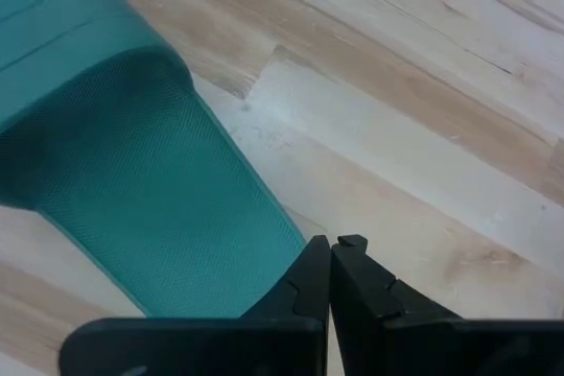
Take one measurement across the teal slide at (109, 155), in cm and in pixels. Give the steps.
True span ≈ 9.8 cm
Opposite edges: (59, 229), (178, 57)
Span in pixels = √((178 − 59)² + (229 − 57)²) = 209 px
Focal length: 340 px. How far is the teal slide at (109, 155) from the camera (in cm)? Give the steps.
Distance from the camera = focal length × true span / span in pixels = 340 × 9.8 / 209 = 15.9 cm
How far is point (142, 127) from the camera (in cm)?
16.9
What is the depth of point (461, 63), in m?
0.23
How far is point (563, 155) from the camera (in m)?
0.23
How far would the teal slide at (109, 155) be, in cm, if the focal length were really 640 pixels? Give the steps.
Distance from the camera = focal length × true span / span in pixels = 640 × 9.8 / 209 = 30.0 cm
